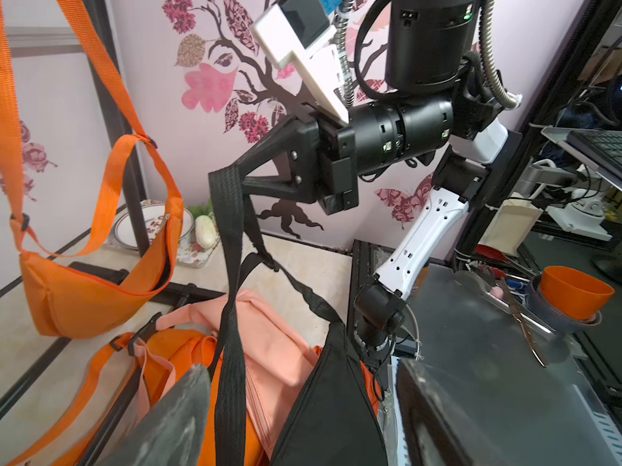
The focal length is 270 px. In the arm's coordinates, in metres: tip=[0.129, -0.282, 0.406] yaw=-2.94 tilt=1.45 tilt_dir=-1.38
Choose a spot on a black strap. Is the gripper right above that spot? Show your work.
Black strap: at (233, 207)
Spot straight below the gripper: below the image
Error right in the image ≈ -0.050 m
Error up in the image ≈ 0.135 m
Image right, in the arm's axes = (cos(yaw), sin(yaw)) = (cos(-2.94), sin(-2.94)) = (-0.980, -0.200)
Image up, in the arm's axes = (-sin(yaw), cos(yaw)) = (0.200, -0.980)
Move = error right · image right + error up · image up = -0.050 · (-0.980, -0.200) + 0.135 · (0.200, -0.980) = (0.076, -0.122) m
New position = tip + move = (0.129, -0.282) + (0.076, -0.122) = (0.205, -0.404) m
Length of the move = √(0.076² + (-0.122)²) = 0.144 m
Lined up (within 0.02 m)? 0.144 ≥ 0.02, so no
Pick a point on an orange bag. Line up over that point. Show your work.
Orange bag: at (79, 306)
Spot straight below the gripper: below the image
Error right in the image ≈ -0.271 m
Error up in the image ≈ 0.193 m
Image right, in the arm's axes = (cos(yaw), sin(yaw)) = (cos(-2.94), sin(-2.94)) = (-0.980, -0.200)
Image up, in the arm's axes = (-sin(yaw), cos(yaw)) = (0.200, -0.980)
Move = error right · image right + error up · image up = -0.271 · (-0.980, -0.200) + 0.193 · (0.200, -0.980) = (0.304, -0.135) m
New position = tip + move = (0.129, -0.282) + (0.304, -0.135) = (0.433, -0.417) m
Length of the move = √(0.304² + (-0.135)²) = 0.333 m
Already lined up (within 0.02 m)? 0.333 ≥ 0.02, so no
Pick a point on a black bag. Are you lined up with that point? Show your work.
Black bag: at (330, 441)
Spot straight below the gripper: below the image
Error right in the image ≈ 0.078 m
Error up in the image ≈ 0.103 m
Image right, in the arm's axes = (cos(yaw), sin(yaw)) = (cos(-2.94), sin(-2.94)) = (-0.980, -0.200)
Image up, in the arm's axes = (-sin(yaw), cos(yaw)) = (0.200, -0.980)
Move = error right · image right + error up · image up = 0.078 · (-0.980, -0.200) + 0.103 · (0.200, -0.980) = (-0.056, -0.117) m
New position = tip + move = (0.129, -0.282) + (-0.056, -0.117) = (0.073, -0.399) m
Length of the move = √((-0.056)² + (-0.117)²) = 0.130 m
Lined up (within 0.02 m)? 0.130 ≥ 0.02, so no
